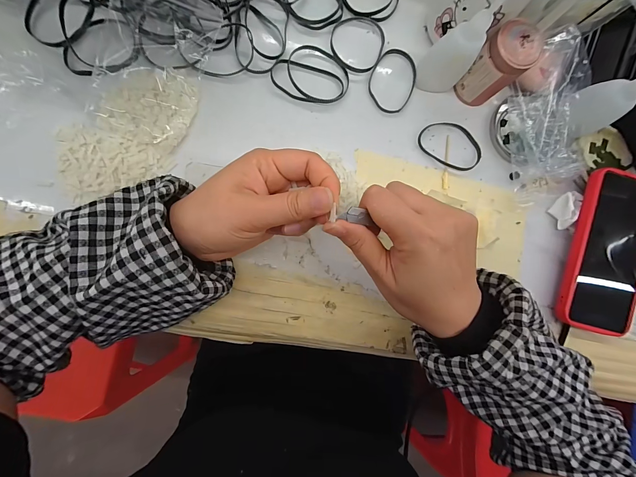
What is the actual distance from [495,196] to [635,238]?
15.9 cm

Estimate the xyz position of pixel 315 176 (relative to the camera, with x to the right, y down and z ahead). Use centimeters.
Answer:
(-0.2, -4.1, 18.5)

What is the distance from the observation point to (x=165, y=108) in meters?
0.25

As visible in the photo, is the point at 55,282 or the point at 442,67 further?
the point at 442,67

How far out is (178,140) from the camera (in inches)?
10.09

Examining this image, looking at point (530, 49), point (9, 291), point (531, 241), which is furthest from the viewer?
point (531, 241)

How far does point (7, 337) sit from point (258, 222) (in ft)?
0.63

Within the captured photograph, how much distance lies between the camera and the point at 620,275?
0.31 metres

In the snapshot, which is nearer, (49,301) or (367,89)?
(49,301)

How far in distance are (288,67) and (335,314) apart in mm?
249

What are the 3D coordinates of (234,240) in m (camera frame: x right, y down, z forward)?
(-0.055, 0.001, 0.183)

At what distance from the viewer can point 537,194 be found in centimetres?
30.0

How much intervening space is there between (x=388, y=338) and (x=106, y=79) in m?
0.36

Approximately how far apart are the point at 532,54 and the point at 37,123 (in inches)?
17.44

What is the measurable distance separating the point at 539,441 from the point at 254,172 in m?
0.29

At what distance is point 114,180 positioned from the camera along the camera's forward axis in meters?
0.25

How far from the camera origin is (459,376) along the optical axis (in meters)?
0.19

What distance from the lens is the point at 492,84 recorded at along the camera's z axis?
26.8cm

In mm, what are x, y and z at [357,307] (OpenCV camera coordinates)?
(39, 69, 275)

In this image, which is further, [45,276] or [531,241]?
[531,241]

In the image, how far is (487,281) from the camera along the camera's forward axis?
226mm

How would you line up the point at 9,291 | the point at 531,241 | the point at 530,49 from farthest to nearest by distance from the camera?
the point at 531,241 → the point at 530,49 → the point at 9,291

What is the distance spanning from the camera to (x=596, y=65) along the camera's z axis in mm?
316
